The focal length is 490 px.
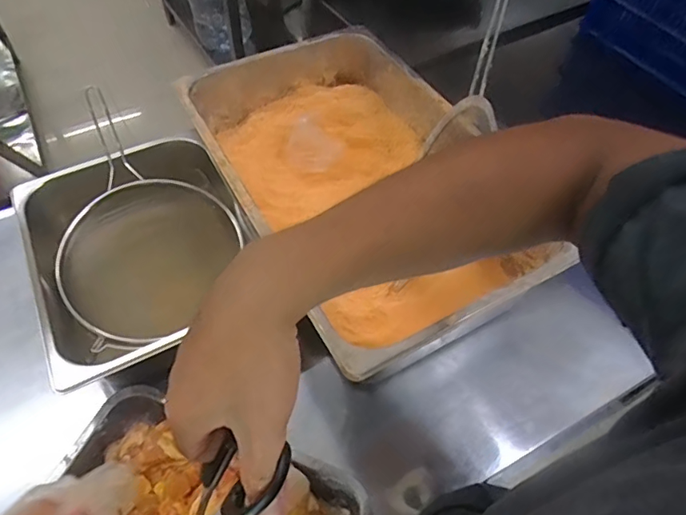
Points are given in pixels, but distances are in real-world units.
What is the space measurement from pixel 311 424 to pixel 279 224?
0.901 ft

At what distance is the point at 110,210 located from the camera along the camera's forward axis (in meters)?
0.702

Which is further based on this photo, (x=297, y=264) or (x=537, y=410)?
(x=537, y=410)

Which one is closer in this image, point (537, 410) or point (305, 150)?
point (537, 410)

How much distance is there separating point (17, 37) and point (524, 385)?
264.7 cm

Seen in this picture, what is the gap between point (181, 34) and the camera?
2417mm

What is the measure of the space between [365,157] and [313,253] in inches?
20.68

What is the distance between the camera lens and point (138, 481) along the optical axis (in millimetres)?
479

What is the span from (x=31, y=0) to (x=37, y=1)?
2.6 cm

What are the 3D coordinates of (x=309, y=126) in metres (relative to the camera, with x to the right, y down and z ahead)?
(-0.051, -0.196, 0.738)

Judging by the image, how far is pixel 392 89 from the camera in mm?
766

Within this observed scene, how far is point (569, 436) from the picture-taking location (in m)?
0.565

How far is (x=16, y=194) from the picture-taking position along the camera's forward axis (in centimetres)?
63.6

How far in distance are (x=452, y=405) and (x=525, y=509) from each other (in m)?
0.335

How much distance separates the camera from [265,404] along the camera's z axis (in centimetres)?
27.1

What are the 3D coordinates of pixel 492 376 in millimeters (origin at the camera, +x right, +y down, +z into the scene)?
(192, 152, 632)

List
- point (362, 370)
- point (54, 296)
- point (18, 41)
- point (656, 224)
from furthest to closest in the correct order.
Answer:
point (18, 41) → point (54, 296) → point (362, 370) → point (656, 224)

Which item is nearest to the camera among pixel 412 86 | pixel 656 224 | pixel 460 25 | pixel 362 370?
pixel 656 224

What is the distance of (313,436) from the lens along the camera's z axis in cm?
63.1

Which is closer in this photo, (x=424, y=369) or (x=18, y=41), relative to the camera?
(x=424, y=369)

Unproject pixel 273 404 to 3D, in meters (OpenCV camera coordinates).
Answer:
(-0.038, 0.081, 0.273)

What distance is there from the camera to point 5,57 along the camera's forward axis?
6.928 ft

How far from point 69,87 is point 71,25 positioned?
0.946 ft
